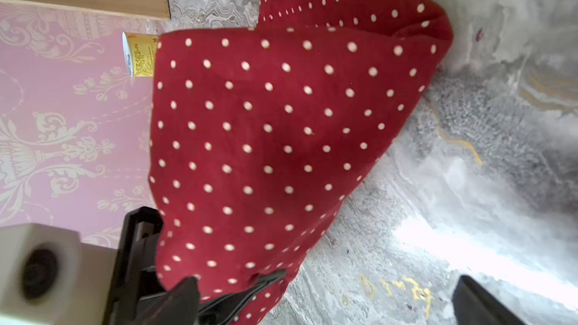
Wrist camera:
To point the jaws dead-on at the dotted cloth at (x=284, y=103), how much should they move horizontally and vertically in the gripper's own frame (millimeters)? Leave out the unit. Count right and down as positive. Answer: [-17, -52]
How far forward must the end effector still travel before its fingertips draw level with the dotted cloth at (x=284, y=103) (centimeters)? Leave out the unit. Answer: 4.5
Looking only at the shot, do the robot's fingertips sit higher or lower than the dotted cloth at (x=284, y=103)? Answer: lower
